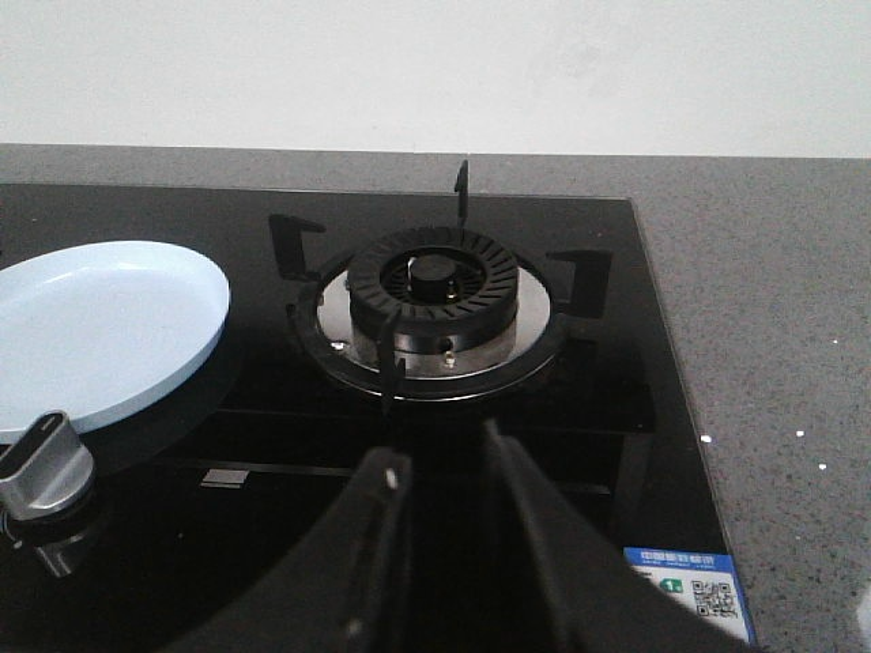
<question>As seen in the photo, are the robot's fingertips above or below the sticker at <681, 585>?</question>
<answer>The robot's fingertips appear above the sticker at <681, 585> in the photo.</answer>
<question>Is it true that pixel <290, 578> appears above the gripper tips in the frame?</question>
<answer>Nope.</answer>
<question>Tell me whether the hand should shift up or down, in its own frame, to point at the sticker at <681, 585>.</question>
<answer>Go down.</answer>
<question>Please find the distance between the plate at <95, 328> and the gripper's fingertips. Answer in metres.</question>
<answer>It measures 0.38 m.</answer>
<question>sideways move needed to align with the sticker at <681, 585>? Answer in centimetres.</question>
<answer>10 cm to the right or so.</answer>
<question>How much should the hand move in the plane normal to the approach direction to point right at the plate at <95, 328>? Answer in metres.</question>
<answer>Shift 0.22 m to the left and 0.09 m down.</answer>
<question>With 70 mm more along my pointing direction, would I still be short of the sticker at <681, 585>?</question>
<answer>Yep.</answer>
